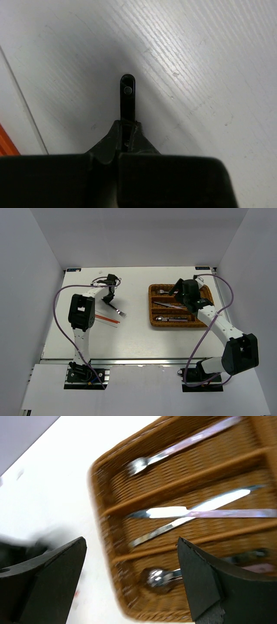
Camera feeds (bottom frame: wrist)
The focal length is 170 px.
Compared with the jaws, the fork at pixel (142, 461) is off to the right.
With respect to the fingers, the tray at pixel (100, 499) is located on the left.
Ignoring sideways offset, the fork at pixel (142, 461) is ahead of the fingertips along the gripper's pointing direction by 203mm.
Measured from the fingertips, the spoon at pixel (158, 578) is 182mm away.
